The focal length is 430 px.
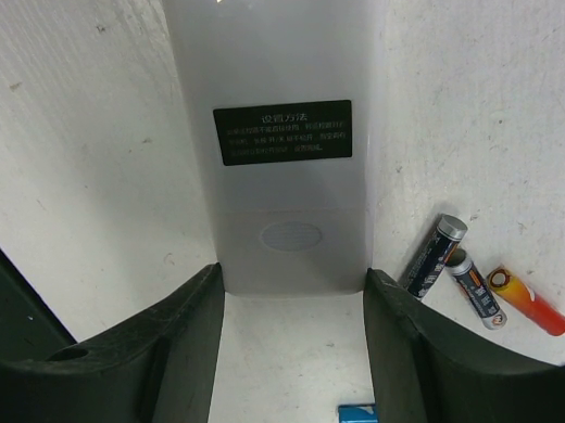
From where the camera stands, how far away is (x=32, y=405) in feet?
0.149

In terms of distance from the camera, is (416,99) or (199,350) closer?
(199,350)

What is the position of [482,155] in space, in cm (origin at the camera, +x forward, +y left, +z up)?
(14.1, -6.7, 1.9)

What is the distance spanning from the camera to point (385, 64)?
0.125 meters

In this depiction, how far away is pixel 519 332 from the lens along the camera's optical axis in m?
0.186

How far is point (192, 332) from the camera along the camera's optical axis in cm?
9.8

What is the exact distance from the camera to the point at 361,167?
12.3cm

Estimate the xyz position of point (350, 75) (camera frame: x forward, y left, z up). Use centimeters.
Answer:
(10.9, -1.7, 3.5)

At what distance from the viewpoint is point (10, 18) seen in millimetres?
121

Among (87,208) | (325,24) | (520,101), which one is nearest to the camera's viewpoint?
(325,24)

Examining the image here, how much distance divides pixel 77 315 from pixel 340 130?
0.449 ft

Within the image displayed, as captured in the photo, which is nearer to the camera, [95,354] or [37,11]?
[95,354]

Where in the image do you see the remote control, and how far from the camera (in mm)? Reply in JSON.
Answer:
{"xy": [281, 92], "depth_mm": 111}

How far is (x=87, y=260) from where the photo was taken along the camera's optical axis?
0.165 metres

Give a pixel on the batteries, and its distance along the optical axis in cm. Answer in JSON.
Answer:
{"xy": [432, 256], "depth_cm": 15.3}

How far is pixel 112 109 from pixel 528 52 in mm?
126

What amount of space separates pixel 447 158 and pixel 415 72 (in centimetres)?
3.2

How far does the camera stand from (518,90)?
129mm
